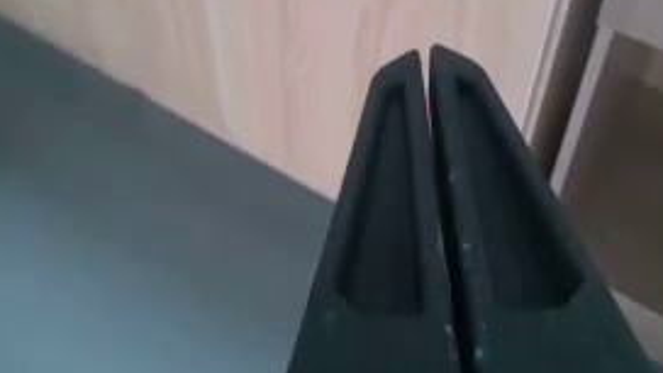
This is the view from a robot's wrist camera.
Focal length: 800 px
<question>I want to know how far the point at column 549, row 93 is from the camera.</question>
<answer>~80.3 centimeters</answer>
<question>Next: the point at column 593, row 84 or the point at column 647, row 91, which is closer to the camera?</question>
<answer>the point at column 593, row 84</answer>
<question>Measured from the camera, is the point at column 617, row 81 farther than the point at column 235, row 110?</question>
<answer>no</answer>
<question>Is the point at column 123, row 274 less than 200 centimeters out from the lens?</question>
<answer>yes</answer>
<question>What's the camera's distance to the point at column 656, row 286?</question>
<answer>~102.5 centimeters</answer>
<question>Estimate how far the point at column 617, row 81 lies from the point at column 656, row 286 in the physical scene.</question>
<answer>~32.2 centimeters</answer>
